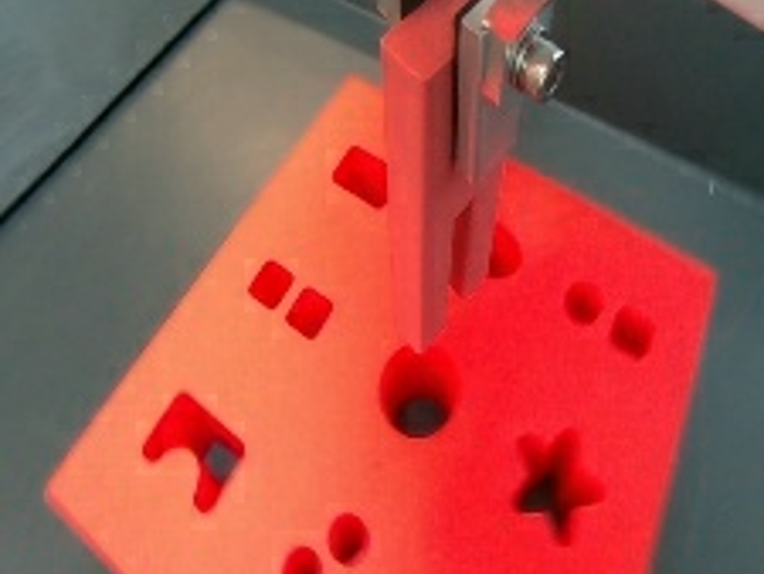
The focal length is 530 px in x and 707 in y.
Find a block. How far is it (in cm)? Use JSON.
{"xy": [276, 477], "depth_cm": 22.6}
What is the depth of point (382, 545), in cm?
21.4
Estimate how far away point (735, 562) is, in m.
0.255
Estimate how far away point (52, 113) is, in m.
0.369
